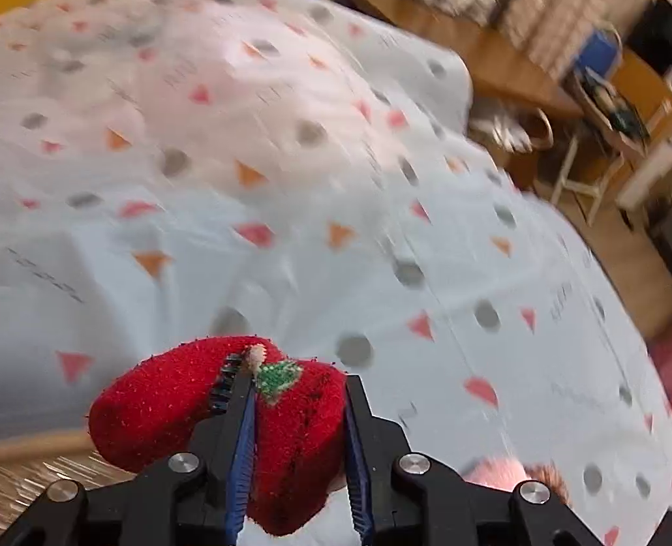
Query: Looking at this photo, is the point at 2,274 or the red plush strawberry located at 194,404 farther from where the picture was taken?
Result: The point at 2,274
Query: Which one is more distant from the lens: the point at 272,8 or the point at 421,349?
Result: The point at 272,8
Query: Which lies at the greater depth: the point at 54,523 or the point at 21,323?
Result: The point at 21,323
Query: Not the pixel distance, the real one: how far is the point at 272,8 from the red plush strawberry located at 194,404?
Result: 610 millimetres
